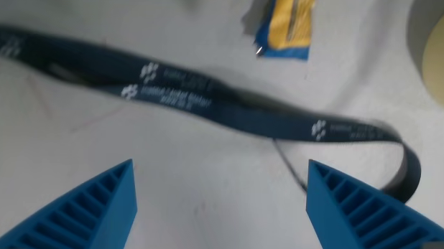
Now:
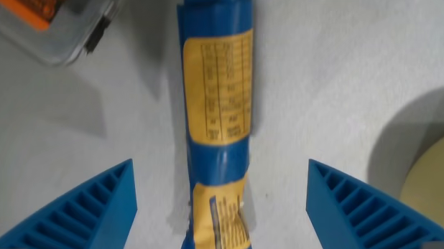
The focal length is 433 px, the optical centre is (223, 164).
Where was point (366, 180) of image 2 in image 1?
[407, 20]
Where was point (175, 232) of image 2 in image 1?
[246, 32]
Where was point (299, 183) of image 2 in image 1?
[356, 9]
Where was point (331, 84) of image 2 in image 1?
out of view
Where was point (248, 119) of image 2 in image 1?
out of view
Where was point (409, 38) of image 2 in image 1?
out of view
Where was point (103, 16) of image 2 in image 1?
out of view
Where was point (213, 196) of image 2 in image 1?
out of view
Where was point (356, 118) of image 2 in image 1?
out of view
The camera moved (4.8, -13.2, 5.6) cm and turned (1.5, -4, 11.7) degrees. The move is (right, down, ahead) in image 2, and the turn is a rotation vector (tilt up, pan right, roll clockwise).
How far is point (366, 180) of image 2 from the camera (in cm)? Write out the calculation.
Match in image 1: (407, 20)
Lens distortion: small
With the camera's turn undone = (407, 20) rotated by (-1.5, 4, -11.7) degrees = (409, -10)
Disparity in y = -10 - 180 = -190 px
Pixels from centre = -10 - 164 = -174 px
Depth = (focal length * move down - pixels from centre * move ahead) / disparity = (433 * (-13.2) - (-174) * 5.6) / (-190) = (-5715.6 - (-974.4)) / (-190) = -4741.2 / (-190) = 25.0 cm
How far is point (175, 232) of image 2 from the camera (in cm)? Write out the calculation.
Match in image 1: (246, 32)
Lens distortion: small
With the camera's turn undone = (246, 32) rotated by (-1.5, 4, -11.7) degrees = (250, 39)
Disparity in y = 39 - 232 = -193 px
Pixels from centre = 39 - 164 = -125 px
Depth = (focal length * move down - pixels from centre * move ahead) / disparity = (433 * (-13.2) - (-125) * 5.6) / (-193) = (-5715.6 - (-700)) / (-193) = -5015.6 / (-193) = 26.0 cm
